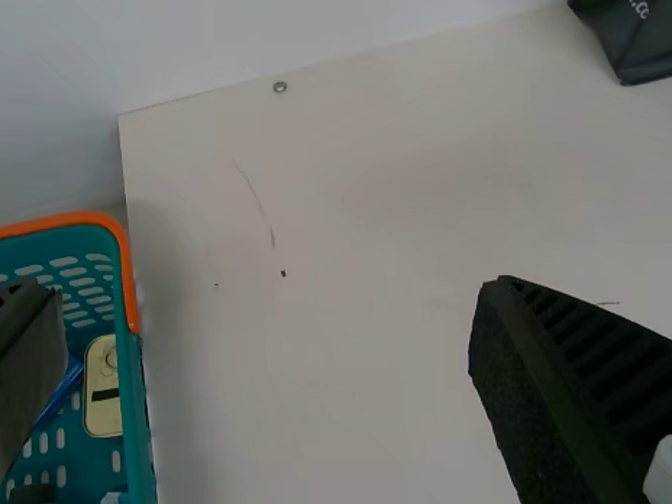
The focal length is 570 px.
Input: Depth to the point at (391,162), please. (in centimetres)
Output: 52.5 centimeters.
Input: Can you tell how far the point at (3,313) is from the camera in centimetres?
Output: 9.5 centimeters.
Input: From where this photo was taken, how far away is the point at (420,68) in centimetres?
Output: 57.4 centimeters.
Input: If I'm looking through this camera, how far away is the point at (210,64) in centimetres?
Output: 54.6 centimeters.
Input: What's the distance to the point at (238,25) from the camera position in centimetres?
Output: 51.6 centimeters.
